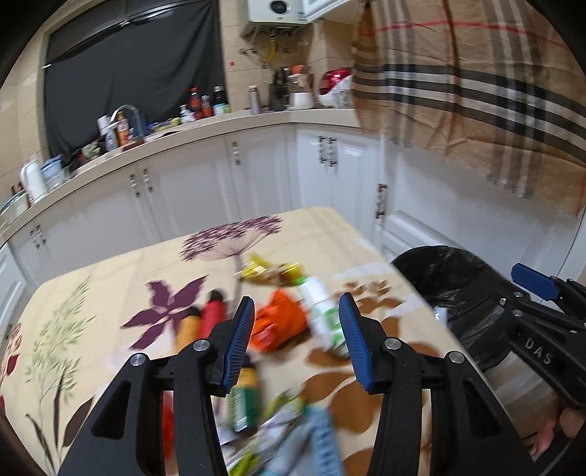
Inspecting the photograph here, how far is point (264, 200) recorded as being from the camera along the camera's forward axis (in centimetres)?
115.8

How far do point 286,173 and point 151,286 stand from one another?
3.228 feet

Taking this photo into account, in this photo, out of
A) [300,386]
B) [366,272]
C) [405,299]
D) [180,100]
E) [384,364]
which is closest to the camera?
[384,364]

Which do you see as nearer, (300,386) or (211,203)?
(300,386)

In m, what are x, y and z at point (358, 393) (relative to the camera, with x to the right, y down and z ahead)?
(0.048, 0.114, 0.141)

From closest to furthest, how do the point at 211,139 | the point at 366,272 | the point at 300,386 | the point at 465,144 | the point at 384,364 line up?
1. the point at 384,364
2. the point at 300,386
3. the point at 366,272
4. the point at 465,144
5. the point at 211,139

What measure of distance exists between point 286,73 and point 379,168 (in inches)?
41.20

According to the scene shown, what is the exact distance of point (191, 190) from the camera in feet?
3.139

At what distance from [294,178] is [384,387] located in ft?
3.857

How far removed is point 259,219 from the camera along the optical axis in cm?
38.0

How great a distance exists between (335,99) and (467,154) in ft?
2.284

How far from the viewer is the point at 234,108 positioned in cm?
129.1

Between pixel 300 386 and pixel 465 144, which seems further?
pixel 465 144

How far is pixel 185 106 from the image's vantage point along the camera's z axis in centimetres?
117.0

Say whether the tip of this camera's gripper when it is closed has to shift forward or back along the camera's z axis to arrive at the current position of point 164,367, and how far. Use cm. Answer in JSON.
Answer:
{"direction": "back", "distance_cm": 6.5}

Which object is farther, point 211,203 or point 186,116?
point 186,116

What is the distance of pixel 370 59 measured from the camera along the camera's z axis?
0.406 m

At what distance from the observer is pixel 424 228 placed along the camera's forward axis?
0.540 meters

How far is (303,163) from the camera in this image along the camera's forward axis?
1.072 meters

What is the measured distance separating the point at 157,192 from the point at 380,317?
41.11 inches

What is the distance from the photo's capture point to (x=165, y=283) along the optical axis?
0.265 meters

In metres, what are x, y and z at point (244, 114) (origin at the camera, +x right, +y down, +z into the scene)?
(-0.355, -0.895, 1.311)

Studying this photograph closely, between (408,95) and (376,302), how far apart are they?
456mm

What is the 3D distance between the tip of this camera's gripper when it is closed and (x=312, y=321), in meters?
0.056

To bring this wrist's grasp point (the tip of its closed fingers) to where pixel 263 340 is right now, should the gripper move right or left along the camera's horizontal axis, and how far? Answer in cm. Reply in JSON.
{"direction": "left", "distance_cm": 2.6}

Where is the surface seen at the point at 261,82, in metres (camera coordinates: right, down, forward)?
(-0.242, -1.125, 1.241)

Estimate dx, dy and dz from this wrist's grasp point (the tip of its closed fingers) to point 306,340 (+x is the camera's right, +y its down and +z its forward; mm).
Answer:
(9, 50, 58)
